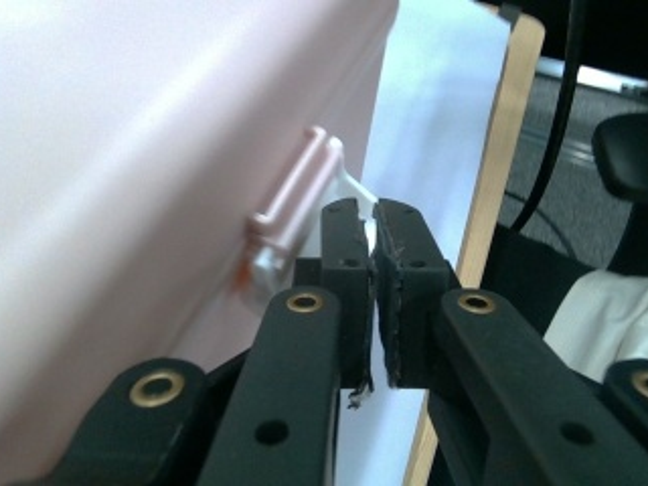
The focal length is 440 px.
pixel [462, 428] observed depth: 2.6 in
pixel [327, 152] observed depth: 4.1 in
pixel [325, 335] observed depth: 2.6 in
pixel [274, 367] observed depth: 2.3 in
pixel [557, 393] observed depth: 2.0 in
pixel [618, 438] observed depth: 1.8 in
